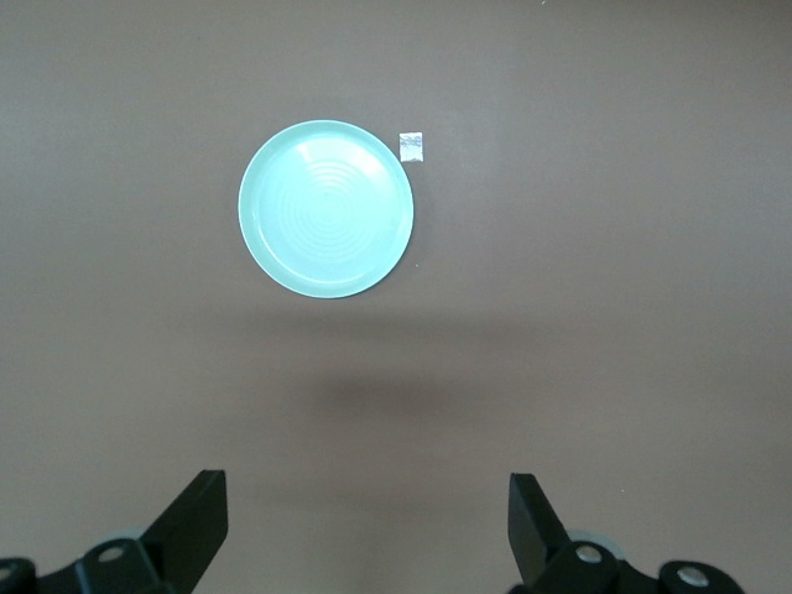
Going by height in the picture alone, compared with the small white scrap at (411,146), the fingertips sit lower.
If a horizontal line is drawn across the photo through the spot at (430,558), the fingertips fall above it.
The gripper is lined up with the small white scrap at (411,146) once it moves 1 inch to the right and 8 inches up.
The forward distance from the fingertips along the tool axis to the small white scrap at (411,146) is 14 inches.
